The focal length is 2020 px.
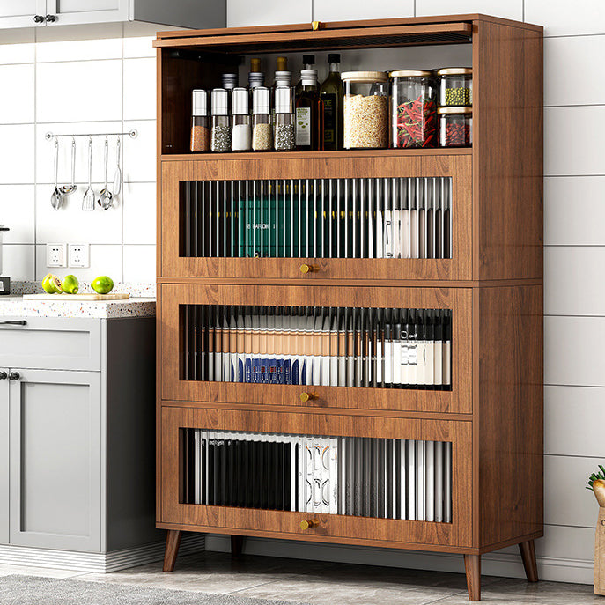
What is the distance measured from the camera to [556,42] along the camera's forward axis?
6315mm

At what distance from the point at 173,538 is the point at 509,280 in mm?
1388

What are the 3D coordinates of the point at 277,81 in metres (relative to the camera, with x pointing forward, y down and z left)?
(6.34, -0.69, 0.08)

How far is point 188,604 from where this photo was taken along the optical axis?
5.75 m

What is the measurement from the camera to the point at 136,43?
7.35 meters

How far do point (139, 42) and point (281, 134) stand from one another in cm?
127

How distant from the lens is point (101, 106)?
7.44 meters

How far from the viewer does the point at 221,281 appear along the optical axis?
632 cm

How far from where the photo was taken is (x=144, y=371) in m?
6.61

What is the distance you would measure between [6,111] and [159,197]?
4.88 feet

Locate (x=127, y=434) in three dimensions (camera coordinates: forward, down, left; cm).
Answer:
(648, 42, 56)

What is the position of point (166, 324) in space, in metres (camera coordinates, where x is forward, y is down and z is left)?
(6.44, 0.07, 0.43)

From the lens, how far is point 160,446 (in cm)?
646

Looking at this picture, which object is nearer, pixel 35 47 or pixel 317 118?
pixel 317 118

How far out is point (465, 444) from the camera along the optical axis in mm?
5823

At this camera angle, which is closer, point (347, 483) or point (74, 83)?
point (347, 483)

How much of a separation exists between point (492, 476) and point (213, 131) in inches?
56.6

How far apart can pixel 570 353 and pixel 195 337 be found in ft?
3.88

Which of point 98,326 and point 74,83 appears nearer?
point 98,326

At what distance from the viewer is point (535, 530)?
6.31 meters

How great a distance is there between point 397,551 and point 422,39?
173 centimetres
